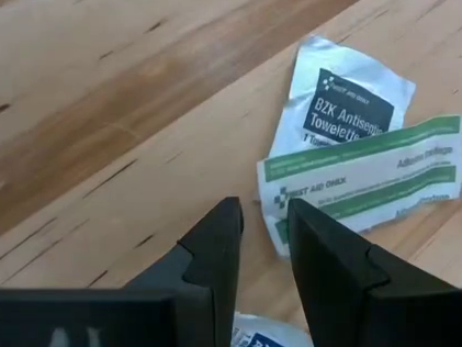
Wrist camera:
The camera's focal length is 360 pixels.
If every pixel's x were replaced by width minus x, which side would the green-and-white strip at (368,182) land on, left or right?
left

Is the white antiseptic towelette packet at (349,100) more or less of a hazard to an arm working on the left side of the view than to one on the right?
less

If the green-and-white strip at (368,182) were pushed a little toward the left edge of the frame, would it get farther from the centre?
no

